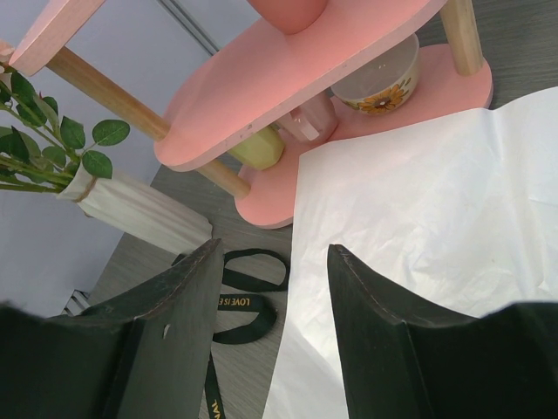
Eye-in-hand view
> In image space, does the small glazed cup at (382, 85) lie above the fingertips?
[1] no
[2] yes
[2]
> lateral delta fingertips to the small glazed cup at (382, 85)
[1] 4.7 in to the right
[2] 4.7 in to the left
[1]
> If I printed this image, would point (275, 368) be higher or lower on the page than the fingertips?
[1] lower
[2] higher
[1]
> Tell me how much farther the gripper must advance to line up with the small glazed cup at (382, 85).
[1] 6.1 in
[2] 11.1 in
[2]
